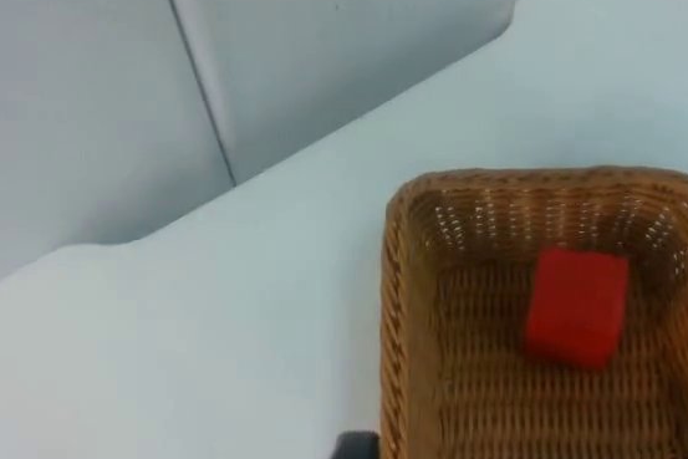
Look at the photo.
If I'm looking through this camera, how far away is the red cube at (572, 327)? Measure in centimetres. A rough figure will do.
Around 41 centimetres.
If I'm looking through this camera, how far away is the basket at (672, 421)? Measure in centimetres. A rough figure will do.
Around 43 centimetres.
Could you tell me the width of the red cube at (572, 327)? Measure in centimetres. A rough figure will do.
Around 5 centimetres.
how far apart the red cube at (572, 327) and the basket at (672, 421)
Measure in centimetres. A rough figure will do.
Around 8 centimetres.
